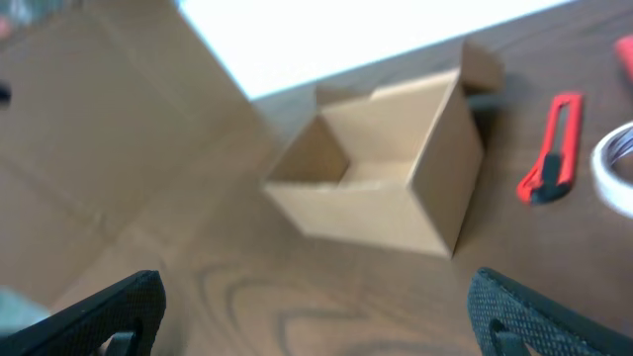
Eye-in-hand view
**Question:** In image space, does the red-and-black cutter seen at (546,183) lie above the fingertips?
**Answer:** Yes

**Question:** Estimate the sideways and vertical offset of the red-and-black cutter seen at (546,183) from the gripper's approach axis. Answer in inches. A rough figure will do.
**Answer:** Right 8 inches / down 2 inches

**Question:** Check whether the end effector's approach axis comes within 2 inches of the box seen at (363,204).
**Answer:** No

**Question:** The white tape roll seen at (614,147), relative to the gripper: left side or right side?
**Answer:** Right

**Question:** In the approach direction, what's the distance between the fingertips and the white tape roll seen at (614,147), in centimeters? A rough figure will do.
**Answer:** 17 centimeters

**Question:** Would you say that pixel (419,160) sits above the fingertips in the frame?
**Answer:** Yes

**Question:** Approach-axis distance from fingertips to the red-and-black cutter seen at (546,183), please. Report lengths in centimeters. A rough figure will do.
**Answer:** 17 centimeters

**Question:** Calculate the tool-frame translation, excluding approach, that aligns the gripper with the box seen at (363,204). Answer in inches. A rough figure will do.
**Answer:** Right 2 inches / down 3 inches

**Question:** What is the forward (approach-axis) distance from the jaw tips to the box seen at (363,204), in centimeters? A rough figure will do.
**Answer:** 17 centimeters

